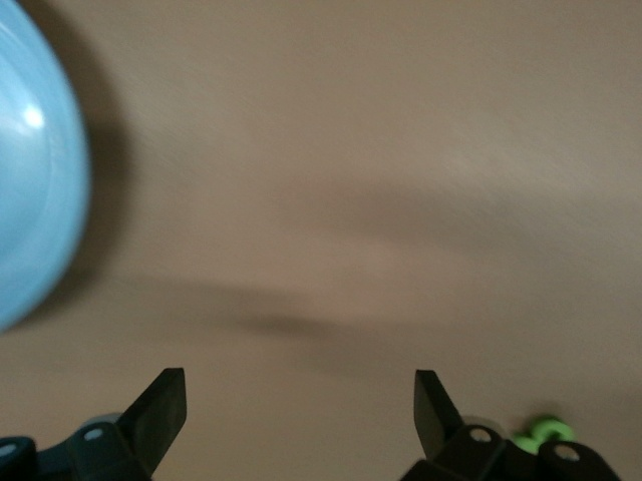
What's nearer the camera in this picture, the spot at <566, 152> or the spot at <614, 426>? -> the spot at <566, 152>
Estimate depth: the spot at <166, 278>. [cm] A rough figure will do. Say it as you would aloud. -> twenty-two centimetres
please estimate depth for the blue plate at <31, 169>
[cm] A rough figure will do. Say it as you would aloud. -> twenty centimetres
